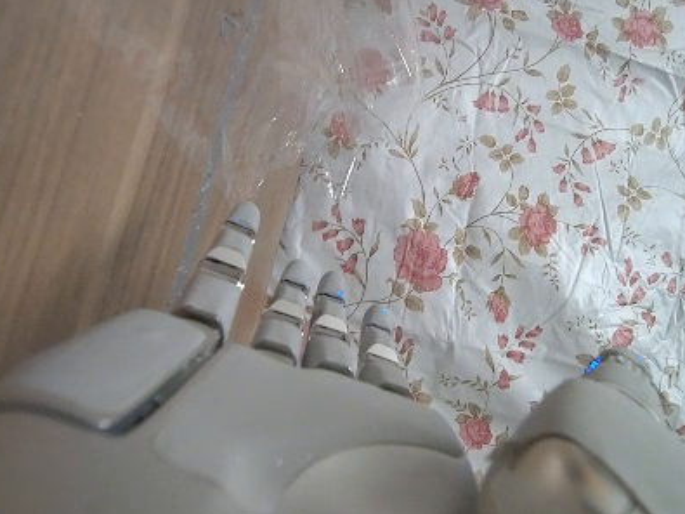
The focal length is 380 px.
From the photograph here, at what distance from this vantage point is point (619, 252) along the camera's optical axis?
54.7 cm

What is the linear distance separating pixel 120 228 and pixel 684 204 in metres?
0.728

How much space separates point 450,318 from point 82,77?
48.9 cm

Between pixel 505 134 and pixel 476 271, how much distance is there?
0.659 feet

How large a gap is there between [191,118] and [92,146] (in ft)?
0.260

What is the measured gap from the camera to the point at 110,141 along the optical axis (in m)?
0.176

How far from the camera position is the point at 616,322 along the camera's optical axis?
1.752 ft

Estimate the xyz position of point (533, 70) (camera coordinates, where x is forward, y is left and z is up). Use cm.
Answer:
(58.1, -29.3, 26.1)

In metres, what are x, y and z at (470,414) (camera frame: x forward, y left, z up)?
(0.553, -0.194, -0.219)

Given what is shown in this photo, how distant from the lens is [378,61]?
589 mm

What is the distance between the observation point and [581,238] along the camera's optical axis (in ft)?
1.799

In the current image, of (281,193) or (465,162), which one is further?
(465,162)

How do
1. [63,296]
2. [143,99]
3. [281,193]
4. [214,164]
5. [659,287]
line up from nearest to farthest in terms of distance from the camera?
[63,296] < [143,99] < [214,164] < [281,193] < [659,287]

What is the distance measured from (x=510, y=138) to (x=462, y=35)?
159 mm

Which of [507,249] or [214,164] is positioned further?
[507,249]

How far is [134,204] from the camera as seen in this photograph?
7.98 inches

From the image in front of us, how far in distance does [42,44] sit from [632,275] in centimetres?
67.6

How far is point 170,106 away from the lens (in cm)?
21.4

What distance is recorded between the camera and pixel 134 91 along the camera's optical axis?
0.184 metres

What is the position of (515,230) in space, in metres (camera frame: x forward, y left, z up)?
(0.552, -0.258, 0.036)

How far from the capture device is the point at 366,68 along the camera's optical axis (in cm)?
58.8

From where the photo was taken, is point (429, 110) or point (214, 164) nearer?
point (214, 164)

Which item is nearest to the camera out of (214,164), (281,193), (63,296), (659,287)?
(63,296)
